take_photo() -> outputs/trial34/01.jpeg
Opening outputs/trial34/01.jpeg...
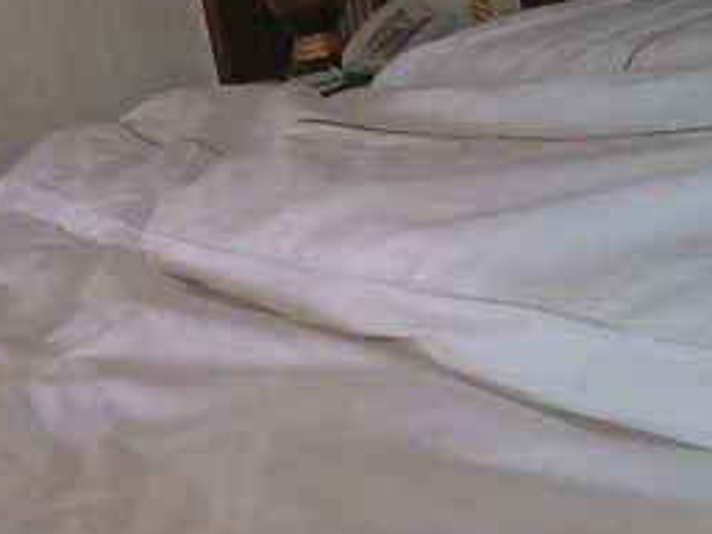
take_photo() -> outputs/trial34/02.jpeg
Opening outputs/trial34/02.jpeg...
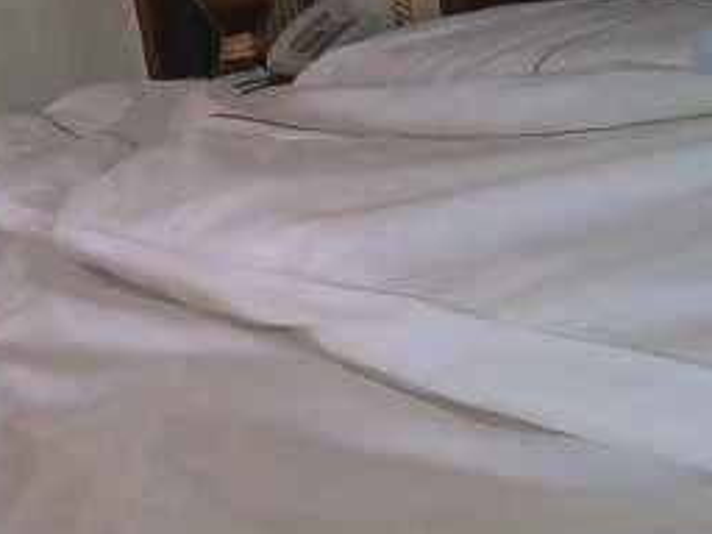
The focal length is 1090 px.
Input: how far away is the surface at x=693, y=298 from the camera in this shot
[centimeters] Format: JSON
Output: {"answer_cm": 45.9}
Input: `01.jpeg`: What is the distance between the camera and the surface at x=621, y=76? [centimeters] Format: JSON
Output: {"answer_cm": 82.4}
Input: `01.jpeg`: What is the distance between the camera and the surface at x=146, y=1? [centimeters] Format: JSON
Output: {"answer_cm": 345.9}
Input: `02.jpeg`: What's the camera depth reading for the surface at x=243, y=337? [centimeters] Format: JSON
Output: {"answer_cm": 65.7}
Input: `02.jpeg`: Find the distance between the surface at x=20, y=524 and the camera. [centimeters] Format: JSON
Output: {"answer_cm": 49.4}
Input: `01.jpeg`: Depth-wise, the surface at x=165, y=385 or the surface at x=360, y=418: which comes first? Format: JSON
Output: {"answer": "surface at x=360, y=418"}
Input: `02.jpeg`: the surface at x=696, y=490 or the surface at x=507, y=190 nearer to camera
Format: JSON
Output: {"answer": "surface at x=696, y=490"}
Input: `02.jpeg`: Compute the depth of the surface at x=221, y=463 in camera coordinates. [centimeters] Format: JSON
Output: {"answer_cm": 51.6}
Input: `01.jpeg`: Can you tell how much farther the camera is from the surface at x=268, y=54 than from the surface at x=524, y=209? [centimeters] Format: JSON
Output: {"answer_cm": 285.1}
